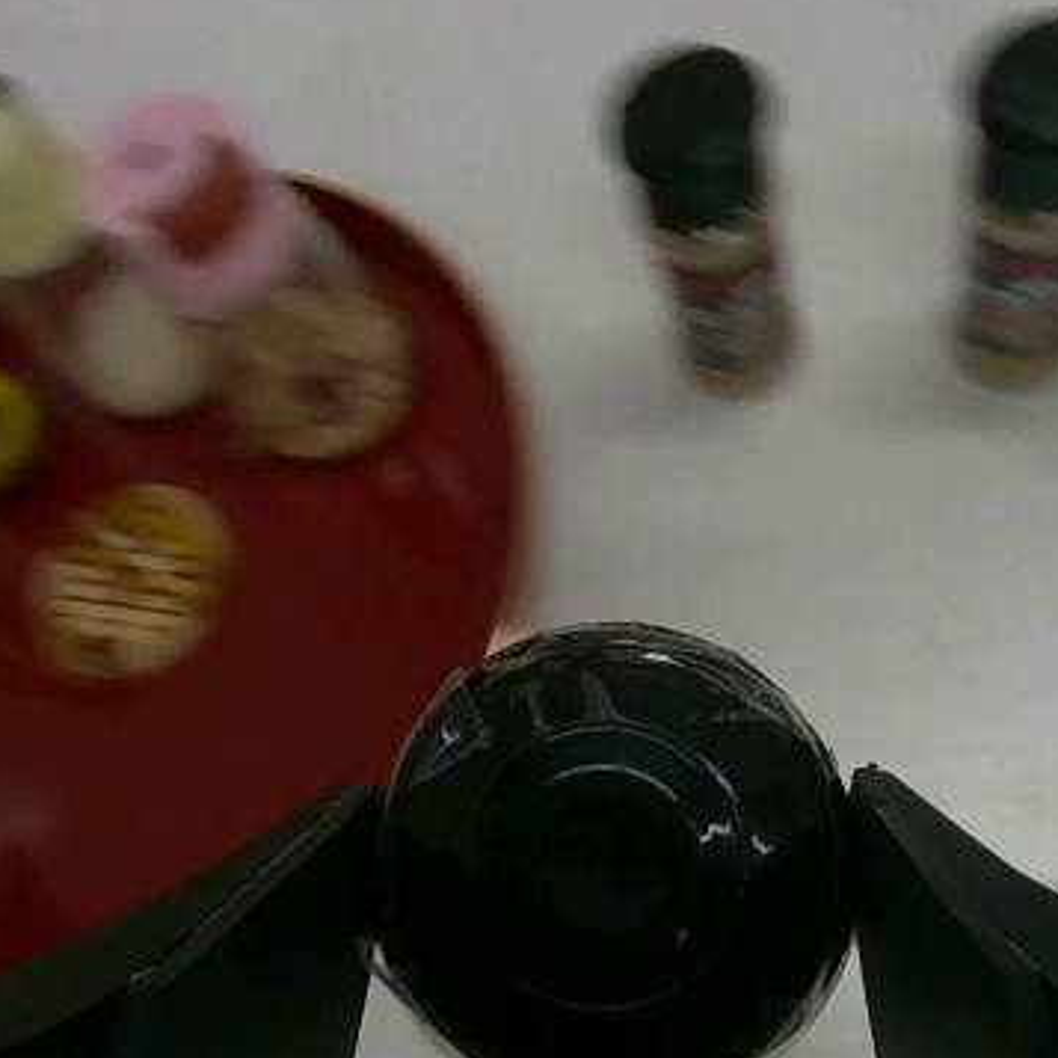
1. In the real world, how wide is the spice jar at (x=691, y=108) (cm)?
~3.4 cm
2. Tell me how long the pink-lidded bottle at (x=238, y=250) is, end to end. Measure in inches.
~4.6 in
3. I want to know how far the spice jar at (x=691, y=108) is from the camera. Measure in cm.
~27.6 cm
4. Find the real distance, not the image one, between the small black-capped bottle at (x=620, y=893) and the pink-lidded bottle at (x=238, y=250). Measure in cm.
~24.8 cm
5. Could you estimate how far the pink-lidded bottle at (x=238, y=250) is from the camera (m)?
~0.310 m
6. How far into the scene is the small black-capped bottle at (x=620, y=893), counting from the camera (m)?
~0.131 m
